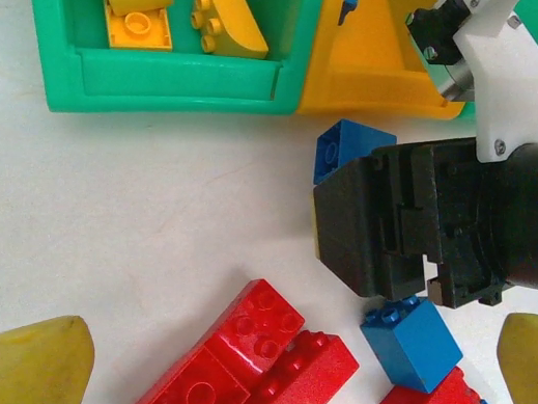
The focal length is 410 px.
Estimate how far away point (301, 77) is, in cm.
21.1
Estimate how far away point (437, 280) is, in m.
0.151
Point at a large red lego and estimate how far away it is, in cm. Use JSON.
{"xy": [311, 371], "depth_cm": 18.7}
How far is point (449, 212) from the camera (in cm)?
14.4
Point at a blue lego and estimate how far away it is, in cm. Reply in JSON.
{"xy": [417, 351], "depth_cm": 21.1}
